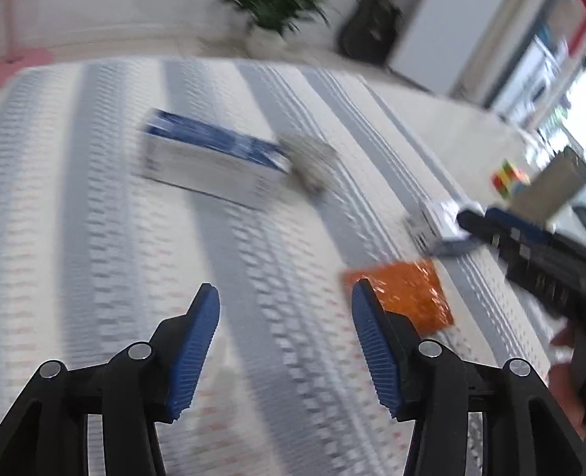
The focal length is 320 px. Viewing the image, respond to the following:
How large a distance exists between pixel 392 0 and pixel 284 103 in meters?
1.827

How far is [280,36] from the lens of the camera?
1259mm

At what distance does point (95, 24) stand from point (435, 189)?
5.280ft

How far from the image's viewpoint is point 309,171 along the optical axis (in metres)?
0.285

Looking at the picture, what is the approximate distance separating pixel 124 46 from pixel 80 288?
147.3 centimetres

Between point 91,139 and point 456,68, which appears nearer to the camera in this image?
point 91,139

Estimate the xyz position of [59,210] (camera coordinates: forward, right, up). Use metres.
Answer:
(0.224, -0.205, 0.020)

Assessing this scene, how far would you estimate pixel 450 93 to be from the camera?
1.802 metres

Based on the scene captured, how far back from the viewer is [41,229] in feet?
0.680

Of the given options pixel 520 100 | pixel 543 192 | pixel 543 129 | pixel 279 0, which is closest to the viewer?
pixel 543 192

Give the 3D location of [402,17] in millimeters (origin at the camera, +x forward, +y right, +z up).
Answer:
(1652, 743, 1441)

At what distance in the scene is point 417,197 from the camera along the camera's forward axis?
1.329 feet

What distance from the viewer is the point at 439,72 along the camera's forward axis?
1.686 metres

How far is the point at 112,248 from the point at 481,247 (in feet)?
1.447

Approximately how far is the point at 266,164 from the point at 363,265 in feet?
0.435

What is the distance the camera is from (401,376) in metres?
0.075

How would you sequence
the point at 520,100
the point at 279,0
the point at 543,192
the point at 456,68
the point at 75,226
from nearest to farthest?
1. the point at 75,226
2. the point at 543,192
3. the point at 279,0
4. the point at 456,68
5. the point at 520,100

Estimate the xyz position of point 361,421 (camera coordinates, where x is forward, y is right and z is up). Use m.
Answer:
(0.211, 0.052, -0.141)

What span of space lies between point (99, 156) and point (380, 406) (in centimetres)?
34.5

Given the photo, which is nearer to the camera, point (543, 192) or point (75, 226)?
point (75, 226)

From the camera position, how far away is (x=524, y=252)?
0.430 feet

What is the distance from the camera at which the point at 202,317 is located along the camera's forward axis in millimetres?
101

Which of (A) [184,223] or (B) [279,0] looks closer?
(A) [184,223]
